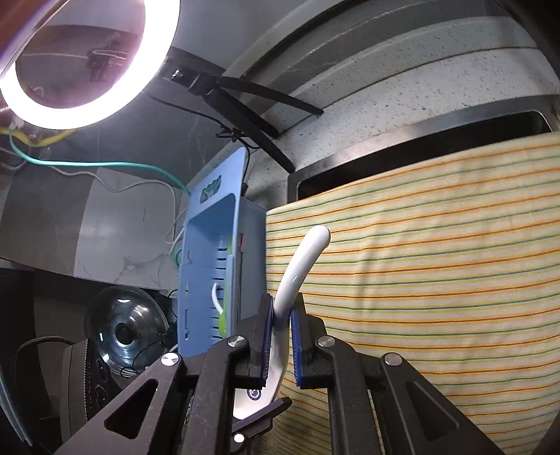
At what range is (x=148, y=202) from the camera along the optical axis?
0.504 metres

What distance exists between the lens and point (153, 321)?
56.7 centimetres

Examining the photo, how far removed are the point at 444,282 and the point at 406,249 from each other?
38 mm

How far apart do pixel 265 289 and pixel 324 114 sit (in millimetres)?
258

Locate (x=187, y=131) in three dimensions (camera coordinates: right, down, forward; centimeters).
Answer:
(-17.9, -21.1, 34.3)

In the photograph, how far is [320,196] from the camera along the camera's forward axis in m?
0.202

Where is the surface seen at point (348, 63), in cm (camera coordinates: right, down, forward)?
(8.4, -22.5, 19.1)

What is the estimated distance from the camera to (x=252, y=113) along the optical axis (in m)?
0.276

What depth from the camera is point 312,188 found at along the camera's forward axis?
26.7cm

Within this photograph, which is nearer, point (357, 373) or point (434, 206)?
point (357, 373)

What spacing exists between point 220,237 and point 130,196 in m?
0.326

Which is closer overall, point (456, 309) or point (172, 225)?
point (456, 309)

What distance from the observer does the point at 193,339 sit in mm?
325

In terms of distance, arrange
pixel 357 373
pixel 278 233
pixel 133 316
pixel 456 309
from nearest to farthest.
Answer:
pixel 357 373 → pixel 456 309 → pixel 278 233 → pixel 133 316

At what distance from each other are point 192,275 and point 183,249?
4.8 centimetres

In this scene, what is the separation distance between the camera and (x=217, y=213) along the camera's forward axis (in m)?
0.307

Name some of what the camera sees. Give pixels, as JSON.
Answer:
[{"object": "ring light", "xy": [88, 70]}]

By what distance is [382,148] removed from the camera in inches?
7.81
